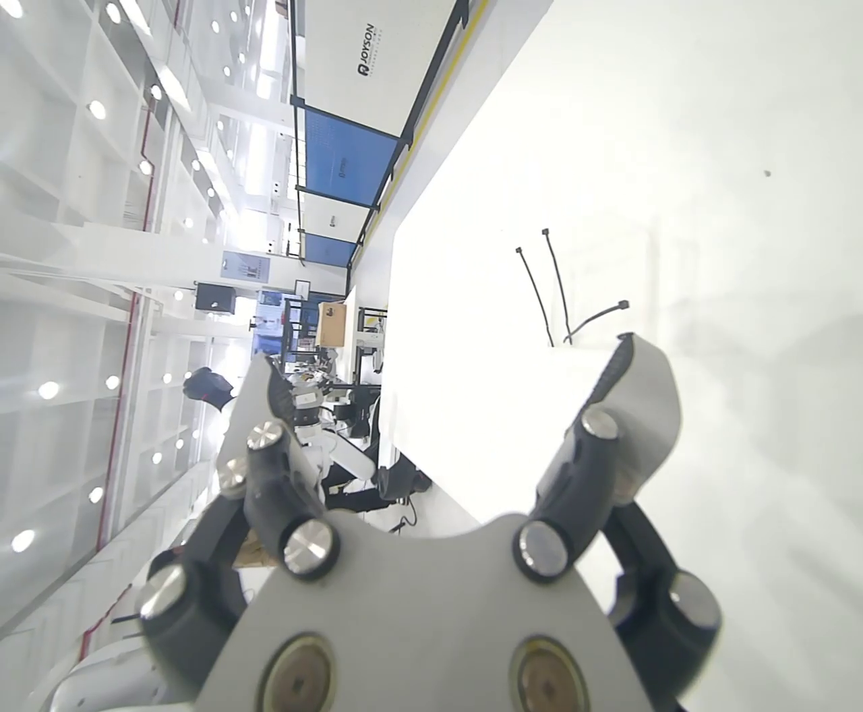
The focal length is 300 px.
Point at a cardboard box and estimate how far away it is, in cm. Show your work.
Pixel: (331, 315)
Edges: (329, 346), (332, 303)
Apparent size = √((332 − 329)² + (346 − 303)²) = 43 px
Actual size ≈ 30.5 cm
Distance = focal length × actual size ÷ apparent size = 300 × 30.5 ÷ 43 = 212.8 cm
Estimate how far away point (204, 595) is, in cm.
6.1
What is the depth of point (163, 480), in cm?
450.7
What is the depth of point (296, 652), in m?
0.046
